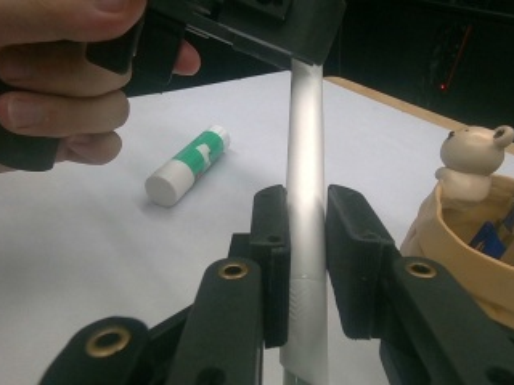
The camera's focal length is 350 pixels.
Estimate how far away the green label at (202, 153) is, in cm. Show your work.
Actual size: about 2.3 cm
Edge pixels: (191, 142), (212, 163)
Size in pixels = sqrt((212 - 191)^2 + (163 - 142)^2) = 30 px
Distance from the camera = focal length * actual size / size in pixels = 350 * 2.3 / 30 = 26.8 cm
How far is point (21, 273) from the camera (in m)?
0.19
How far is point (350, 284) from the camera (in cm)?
7.6
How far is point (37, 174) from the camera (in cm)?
26.7
